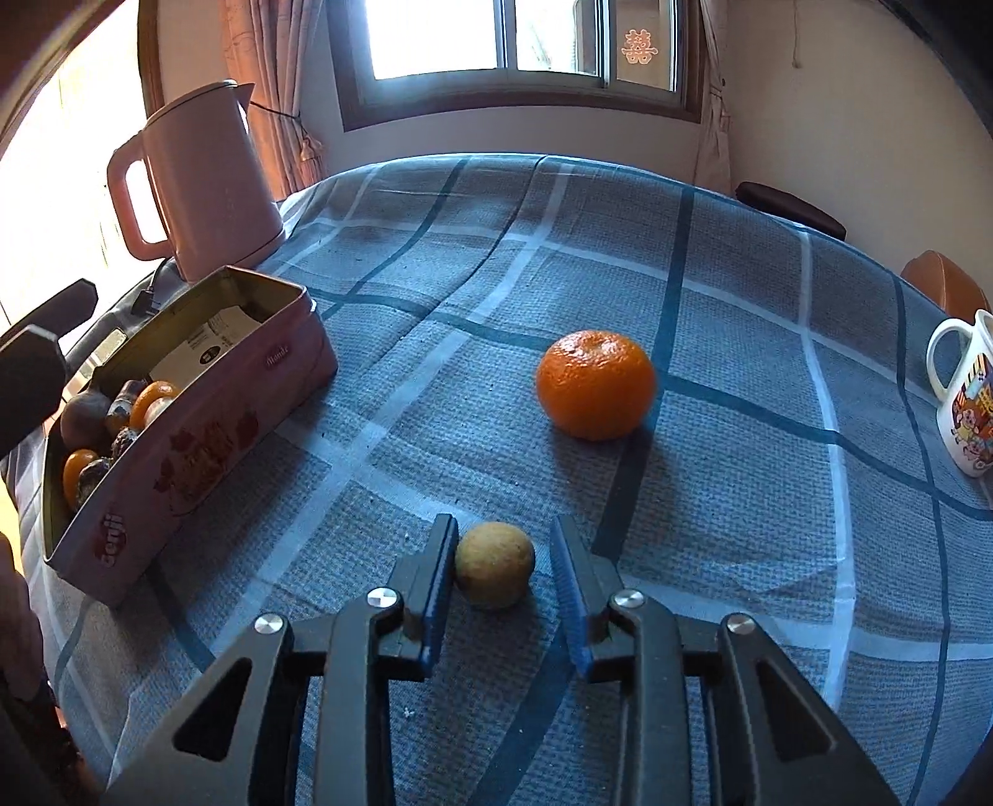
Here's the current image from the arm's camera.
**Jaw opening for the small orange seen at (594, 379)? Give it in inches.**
1.8 in

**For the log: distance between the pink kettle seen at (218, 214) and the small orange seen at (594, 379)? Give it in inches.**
16.1 in

